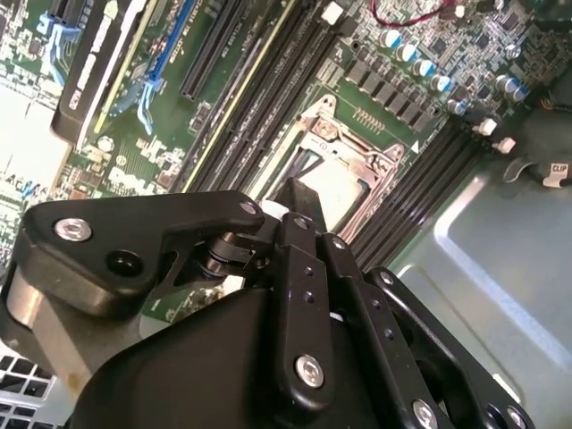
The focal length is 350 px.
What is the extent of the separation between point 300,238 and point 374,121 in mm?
128

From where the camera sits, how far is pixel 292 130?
0.663 feet

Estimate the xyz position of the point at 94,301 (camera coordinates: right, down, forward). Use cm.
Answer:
(-3.4, 1.6, 6.3)

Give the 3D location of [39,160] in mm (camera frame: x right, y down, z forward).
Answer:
(-127, -28, 181)

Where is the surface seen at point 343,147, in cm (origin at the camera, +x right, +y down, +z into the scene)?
(3.4, -3.9, 20.8)

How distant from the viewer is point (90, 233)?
0.07m

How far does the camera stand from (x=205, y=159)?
0.654ft

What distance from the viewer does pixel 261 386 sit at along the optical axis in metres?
0.06

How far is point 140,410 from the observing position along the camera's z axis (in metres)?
0.05

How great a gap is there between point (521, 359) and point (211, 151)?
193mm

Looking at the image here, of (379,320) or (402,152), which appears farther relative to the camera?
(402,152)

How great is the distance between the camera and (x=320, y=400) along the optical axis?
5.9 centimetres

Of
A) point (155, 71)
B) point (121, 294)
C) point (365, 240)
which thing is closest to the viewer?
point (121, 294)

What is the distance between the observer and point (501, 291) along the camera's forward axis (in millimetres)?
197

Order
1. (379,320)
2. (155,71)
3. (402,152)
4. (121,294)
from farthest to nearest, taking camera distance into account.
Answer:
(402,152)
(155,71)
(379,320)
(121,294)

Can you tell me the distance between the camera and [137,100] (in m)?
0.17

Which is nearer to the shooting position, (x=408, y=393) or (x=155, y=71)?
(x=408, y=393)

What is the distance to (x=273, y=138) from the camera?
7.93 inches

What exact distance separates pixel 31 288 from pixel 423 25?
0.677 feet

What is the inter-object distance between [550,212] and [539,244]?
0.064 feet

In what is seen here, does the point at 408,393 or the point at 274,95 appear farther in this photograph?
the point at 274,95

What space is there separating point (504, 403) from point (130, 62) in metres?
0.14
